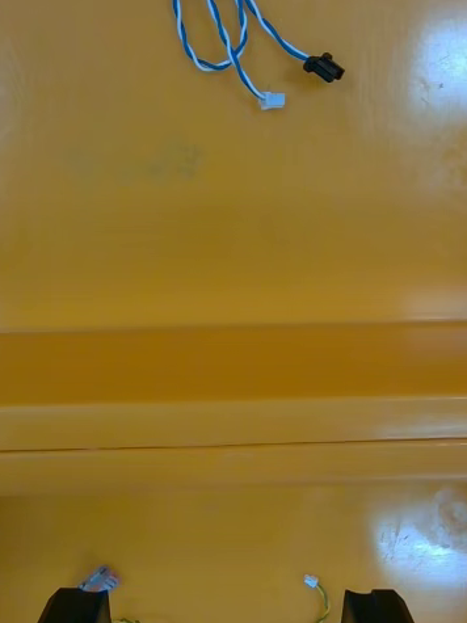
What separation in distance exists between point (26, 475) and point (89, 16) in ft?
0.513

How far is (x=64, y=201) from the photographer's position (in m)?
0.200

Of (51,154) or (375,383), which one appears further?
(51,154)

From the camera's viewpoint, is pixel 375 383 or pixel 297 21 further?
pixel 297 21

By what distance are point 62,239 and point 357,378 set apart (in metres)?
0.123

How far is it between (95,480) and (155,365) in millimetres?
43

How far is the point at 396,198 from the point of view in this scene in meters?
0.204

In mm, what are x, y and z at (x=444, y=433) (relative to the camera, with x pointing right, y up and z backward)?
(64, -37, -156)

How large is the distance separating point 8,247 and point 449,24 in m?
0.181

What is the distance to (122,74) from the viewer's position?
190 millimetres

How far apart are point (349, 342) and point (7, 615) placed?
220 mm

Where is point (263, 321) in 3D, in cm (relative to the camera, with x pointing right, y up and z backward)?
(1.2, -0.5, -21.4)

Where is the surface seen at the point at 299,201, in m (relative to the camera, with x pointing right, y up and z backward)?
(0.025, 0.042, -0.203)

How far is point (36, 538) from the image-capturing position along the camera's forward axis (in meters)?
0.238

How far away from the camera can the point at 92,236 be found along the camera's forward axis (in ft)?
0.668

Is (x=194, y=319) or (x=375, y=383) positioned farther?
(x=194, y=319)

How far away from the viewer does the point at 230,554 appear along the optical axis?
242 mm

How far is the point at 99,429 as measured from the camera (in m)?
0.154

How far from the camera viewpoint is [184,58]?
19.0 cm

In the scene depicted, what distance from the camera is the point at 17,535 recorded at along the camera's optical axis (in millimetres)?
237

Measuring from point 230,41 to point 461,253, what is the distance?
118 mm
